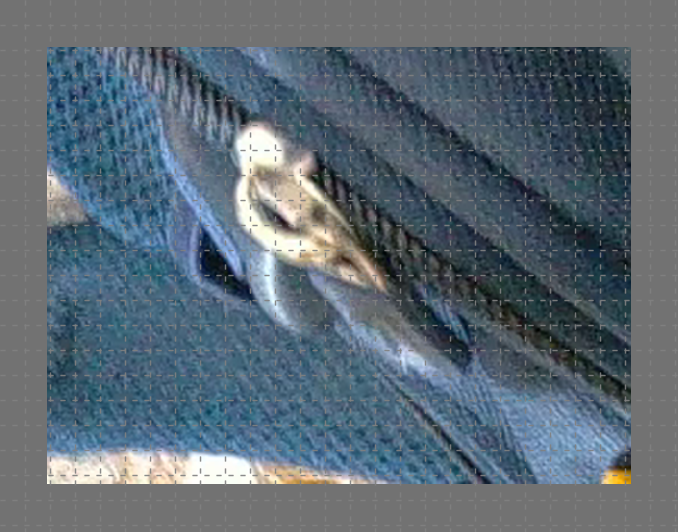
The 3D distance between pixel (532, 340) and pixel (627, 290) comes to 0.4 in.
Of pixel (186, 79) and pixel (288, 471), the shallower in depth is pixel (186, 79).
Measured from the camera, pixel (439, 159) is 3.0 in away.
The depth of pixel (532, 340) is 3.1 in.
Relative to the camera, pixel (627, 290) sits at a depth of 2.9 in.
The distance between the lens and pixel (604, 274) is 2.9 in.
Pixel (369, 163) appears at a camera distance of 3.1 in.
